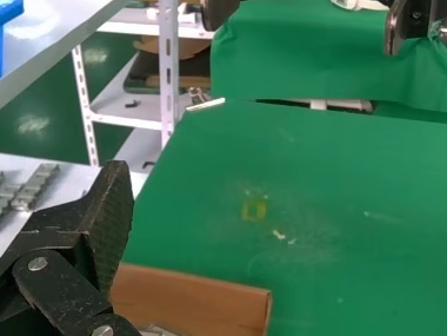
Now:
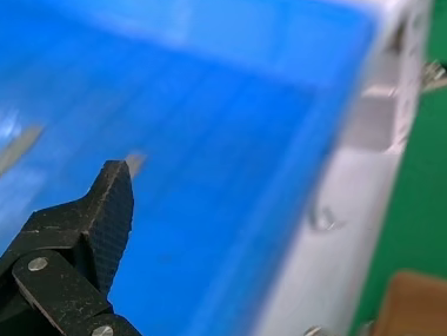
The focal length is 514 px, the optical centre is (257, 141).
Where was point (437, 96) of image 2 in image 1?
[195, 116]
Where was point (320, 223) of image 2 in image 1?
hidden
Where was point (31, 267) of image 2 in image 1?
on the gripper
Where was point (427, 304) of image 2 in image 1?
[139, 290]
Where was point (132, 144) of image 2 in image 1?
out of view
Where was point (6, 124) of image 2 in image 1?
out of view
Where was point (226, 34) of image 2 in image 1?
out of view
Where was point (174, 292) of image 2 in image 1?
out of view
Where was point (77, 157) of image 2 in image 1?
out of view
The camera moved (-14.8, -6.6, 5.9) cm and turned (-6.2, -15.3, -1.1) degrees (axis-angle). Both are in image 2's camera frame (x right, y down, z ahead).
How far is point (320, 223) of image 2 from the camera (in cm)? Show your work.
In image 1: hidden, so can't triangulate
Depth by eye ≈ 77.3 cm
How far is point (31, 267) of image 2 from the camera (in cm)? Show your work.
In image 1: it moves with the camera, so can't triangulate
Depth by eye ≈ 10.5 cm
